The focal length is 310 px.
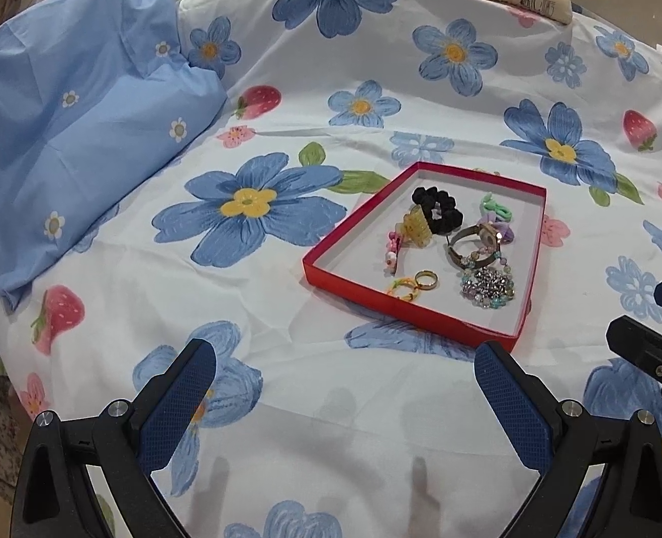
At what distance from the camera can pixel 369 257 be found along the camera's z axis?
1.109ft

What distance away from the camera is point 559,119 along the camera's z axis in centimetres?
48.3

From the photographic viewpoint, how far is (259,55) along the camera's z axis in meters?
0.575

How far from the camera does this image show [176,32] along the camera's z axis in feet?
1.862

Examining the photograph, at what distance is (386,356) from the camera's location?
20.4 centimetres

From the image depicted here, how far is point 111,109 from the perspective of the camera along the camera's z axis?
0.455m

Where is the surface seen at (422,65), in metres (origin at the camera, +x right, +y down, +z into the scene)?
(0.180, -0.407, 0.504)

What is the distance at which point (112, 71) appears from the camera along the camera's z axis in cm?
49.6

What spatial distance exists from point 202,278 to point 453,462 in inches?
11.17

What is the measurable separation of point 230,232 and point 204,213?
0.228 feet

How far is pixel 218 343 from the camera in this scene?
21.2cm

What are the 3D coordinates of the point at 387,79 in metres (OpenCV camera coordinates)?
(0.113, -0.389, 0.543)

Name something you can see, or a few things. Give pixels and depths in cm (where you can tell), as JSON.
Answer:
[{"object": "pink clip", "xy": [393, 247], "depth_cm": 32.3}, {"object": "blue pillow", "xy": [58, 123]}, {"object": "green hair tie", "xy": [494, 209]}, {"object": "beaded bracelet", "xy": [489, 283]}, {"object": "black scrunchie", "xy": [437, 209], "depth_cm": 38.7}, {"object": "bed", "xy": [308, 406], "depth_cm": 17.0}]

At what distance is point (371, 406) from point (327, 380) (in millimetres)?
32

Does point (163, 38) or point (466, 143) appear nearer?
point (466, 143)

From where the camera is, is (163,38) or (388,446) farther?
(163,38)

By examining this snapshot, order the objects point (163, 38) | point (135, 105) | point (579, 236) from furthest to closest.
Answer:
point (163, 38), point (135, 105), point (579, 236)

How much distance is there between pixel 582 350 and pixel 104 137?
0.743m
